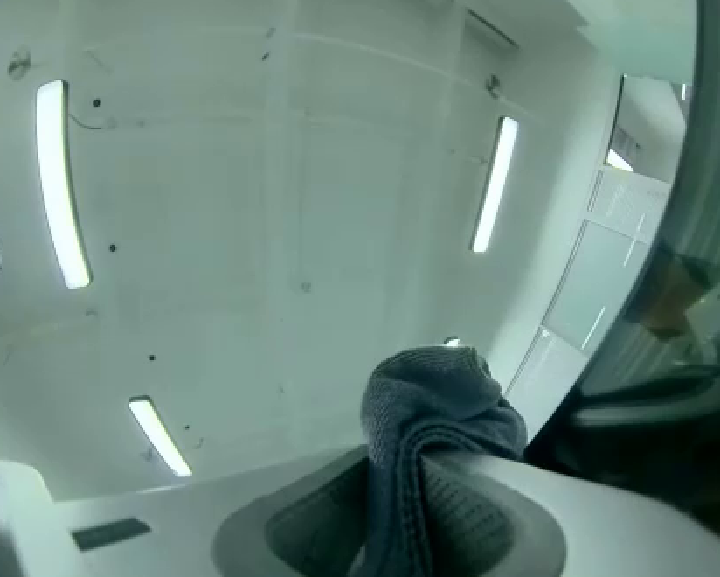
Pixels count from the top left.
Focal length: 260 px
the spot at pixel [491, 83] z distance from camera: 63.1 inches
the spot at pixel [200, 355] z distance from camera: 94.7 inches
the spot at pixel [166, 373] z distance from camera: 90.5 inches
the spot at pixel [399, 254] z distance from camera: 114.3 inches
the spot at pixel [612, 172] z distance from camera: 62.7 inches
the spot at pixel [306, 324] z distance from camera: 109.5 inches
